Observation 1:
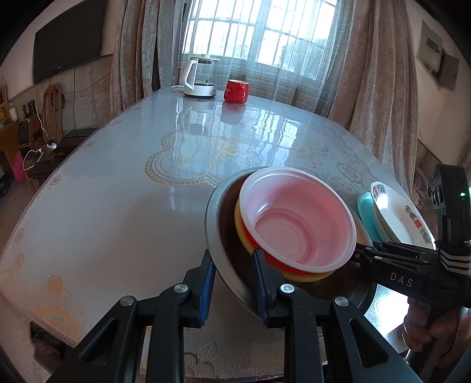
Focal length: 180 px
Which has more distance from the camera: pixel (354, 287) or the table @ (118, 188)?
table @ (118, 188)
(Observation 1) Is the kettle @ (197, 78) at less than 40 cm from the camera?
no
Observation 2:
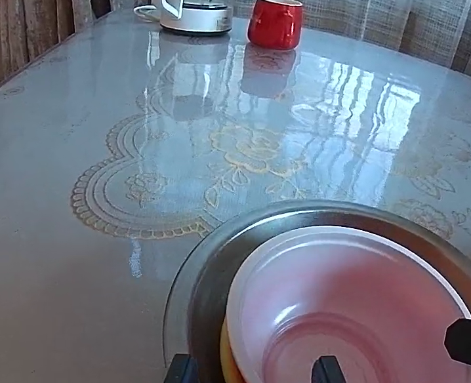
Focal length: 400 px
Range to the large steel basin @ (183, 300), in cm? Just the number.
16
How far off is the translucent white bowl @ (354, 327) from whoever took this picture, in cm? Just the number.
19
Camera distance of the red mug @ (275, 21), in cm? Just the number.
63
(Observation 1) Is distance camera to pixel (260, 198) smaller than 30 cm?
yes
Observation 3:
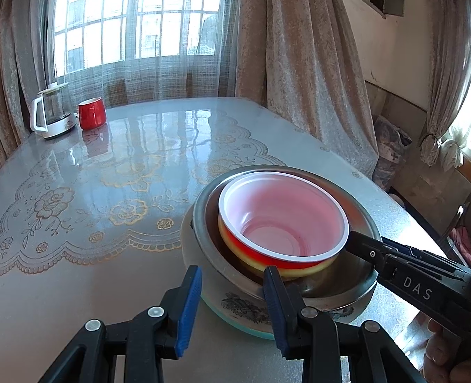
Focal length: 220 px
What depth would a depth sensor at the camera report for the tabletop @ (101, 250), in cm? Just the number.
21
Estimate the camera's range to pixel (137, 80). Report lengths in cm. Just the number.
91
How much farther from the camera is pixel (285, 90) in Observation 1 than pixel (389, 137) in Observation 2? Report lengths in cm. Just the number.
51
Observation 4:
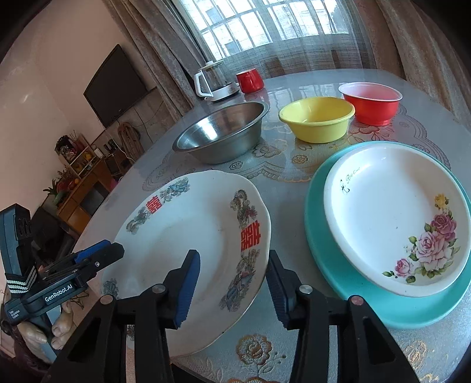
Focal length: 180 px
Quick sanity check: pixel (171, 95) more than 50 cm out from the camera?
yes
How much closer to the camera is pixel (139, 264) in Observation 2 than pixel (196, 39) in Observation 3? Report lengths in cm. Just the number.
68
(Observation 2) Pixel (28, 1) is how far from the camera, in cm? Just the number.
104
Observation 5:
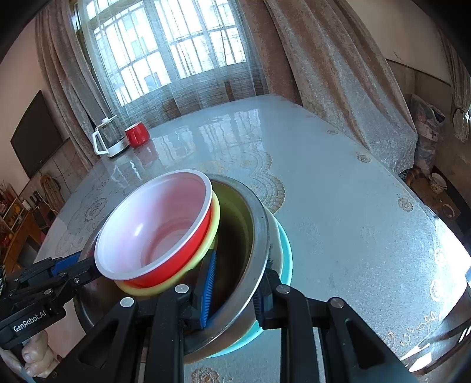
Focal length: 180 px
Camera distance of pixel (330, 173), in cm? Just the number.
25
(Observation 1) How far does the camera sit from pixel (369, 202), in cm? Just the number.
28
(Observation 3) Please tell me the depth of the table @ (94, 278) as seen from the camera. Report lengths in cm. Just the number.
18
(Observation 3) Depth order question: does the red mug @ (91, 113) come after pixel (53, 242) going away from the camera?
yes
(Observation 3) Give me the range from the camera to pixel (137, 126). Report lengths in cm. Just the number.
54
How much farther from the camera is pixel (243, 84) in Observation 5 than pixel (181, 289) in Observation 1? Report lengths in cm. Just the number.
83
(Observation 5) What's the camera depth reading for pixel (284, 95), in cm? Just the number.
84
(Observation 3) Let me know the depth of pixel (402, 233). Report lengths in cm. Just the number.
29
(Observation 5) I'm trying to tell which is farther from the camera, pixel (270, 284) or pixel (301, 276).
pixel (301, 276)
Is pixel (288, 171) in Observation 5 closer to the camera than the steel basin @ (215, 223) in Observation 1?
no
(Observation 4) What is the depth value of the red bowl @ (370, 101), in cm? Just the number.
16
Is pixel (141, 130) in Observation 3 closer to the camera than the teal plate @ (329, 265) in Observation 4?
no
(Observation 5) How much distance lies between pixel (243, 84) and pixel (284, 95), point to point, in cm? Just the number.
26
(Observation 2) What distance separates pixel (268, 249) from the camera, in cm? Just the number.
17
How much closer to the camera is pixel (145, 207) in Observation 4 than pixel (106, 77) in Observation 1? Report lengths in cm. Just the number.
59
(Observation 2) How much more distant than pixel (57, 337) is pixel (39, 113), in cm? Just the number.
20
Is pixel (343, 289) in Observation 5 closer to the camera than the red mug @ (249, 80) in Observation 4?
yes
